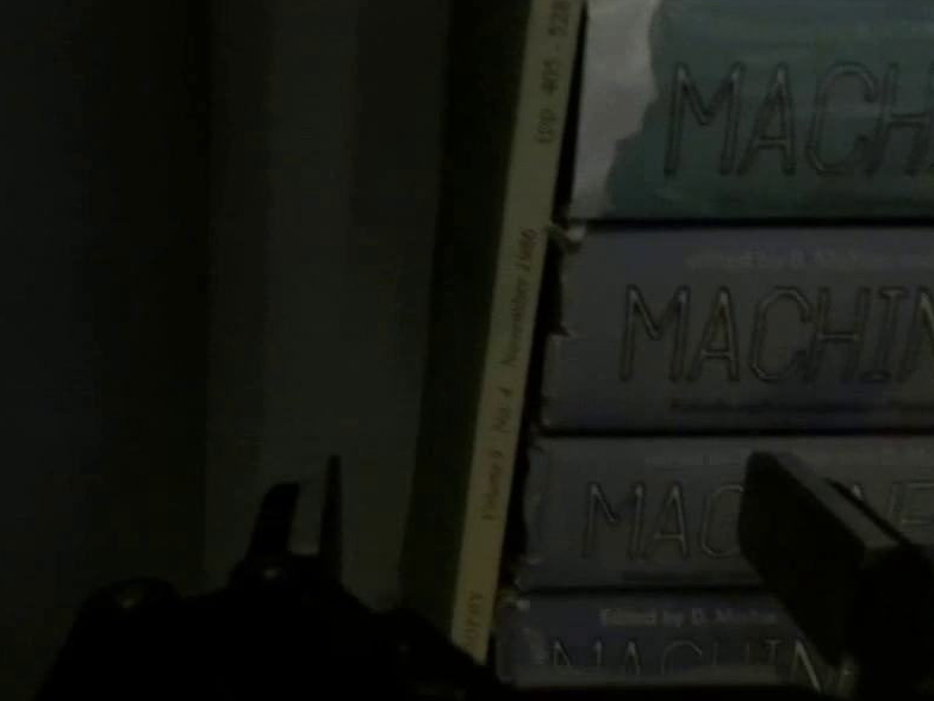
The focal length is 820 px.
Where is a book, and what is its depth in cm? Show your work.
Pixel: (923, 327)
Edge pixels: (849, 227), (849, 428)
Apparent size = 428 - 227 = 201 px
True size: about 4.2 cm
Depth = focal length * true size / apparent size = 820 * 4.2 / 201 = 17.1 cm
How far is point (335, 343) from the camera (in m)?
0.331
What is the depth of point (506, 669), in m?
0.193
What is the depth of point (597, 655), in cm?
19.1
